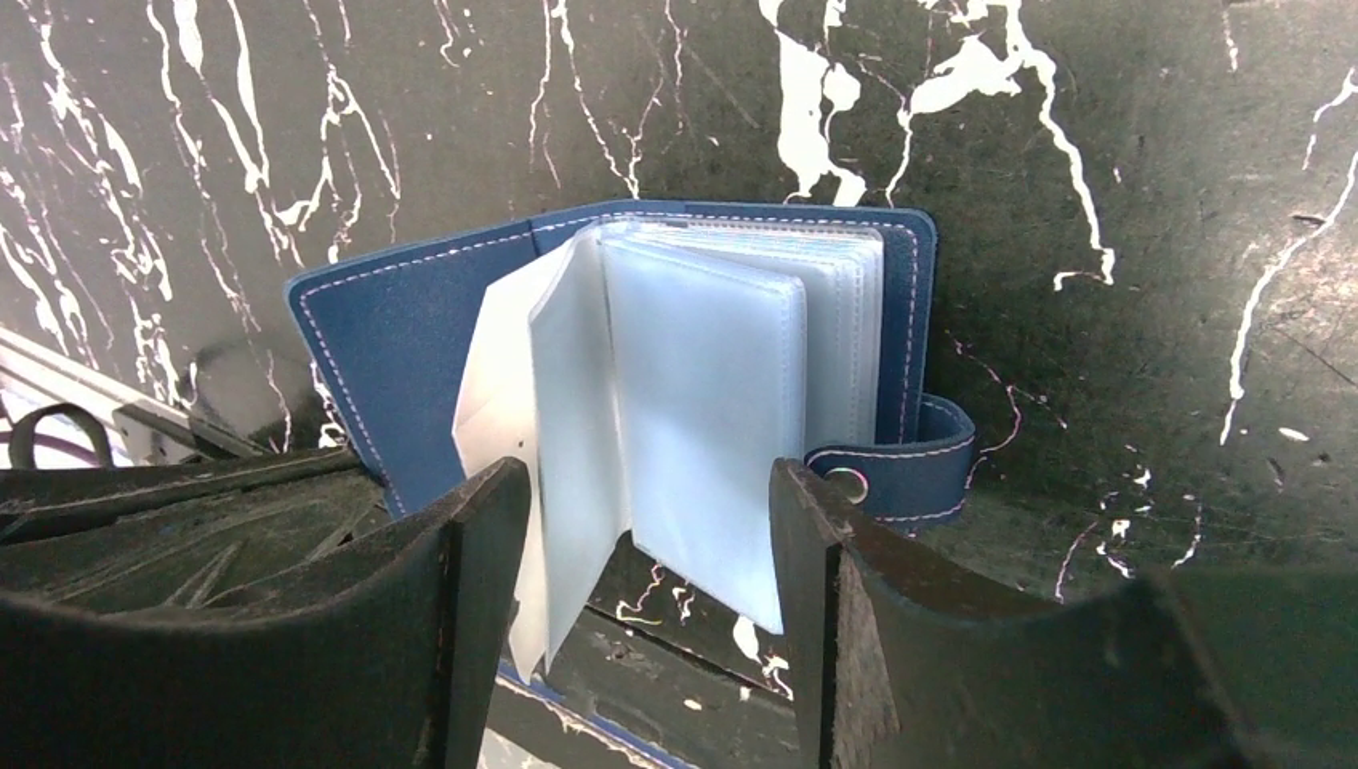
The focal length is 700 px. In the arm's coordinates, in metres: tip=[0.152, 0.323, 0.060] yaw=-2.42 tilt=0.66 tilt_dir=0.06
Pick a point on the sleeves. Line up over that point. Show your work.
Sleeves: pixel (705, 401)
Going straight down, the gripper lands at: (693, 428)
Error right in the image ~ 0.003 m
Error up in the image ~ 0.008 m
Image right, in the arm's axes = (cos(yaw), sin(yaw)) = (cos(-2.42), sin(-2.42)) = (-0.751, -0.661)
Image up, in the arm's axes = (-sin(yaw), cos(yaw)) = (0.661, -0.751)
Move = error right * image right + error up * image up = 0.003 * (-0.751, -0.661) + 0.008 * (0.661, -0.751) = (0.003, -0.008) m
New position = tip + move = (0.152, 0.323) + (0.003, -0.008) = (0.155, 0.315) m
Distance to move = sqrt(0.003**2 + (-0.008)**2) = 0.009 m
Lined up before moving (within 0.02 m)? 0.009 < 0.02, so yes
